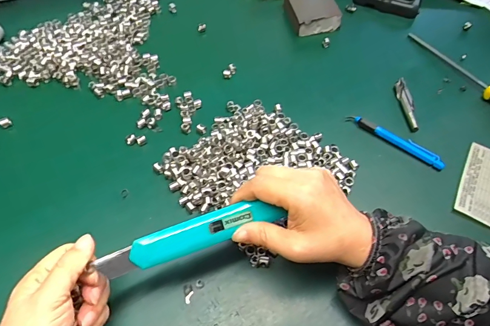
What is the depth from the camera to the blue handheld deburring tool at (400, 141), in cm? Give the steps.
Opposite edges: (353, 116), (444, 166)
Actual size parallel to the image plane ≈ 12.4 cm
Size in the image = √((444 − 353)² + (166 − 116)²) = 104 px
Focal length ≈ 350 px
Depth = focal length × actual size ÷ size in the image = 350 × 12.4 ÷ 104 = 41.7 cm
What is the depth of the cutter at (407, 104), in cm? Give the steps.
Opposite edges: (397, 80), (418, 129)
Actual size parallel to the image plane ≈ 6.9 cm
Size in the image = √((418 − 397)² + (129 − 80)²) = 53 px
Depth = focal length × actual size ÷ size in the image = 350 × 6.9 ÷ 53 = 45.6 cm
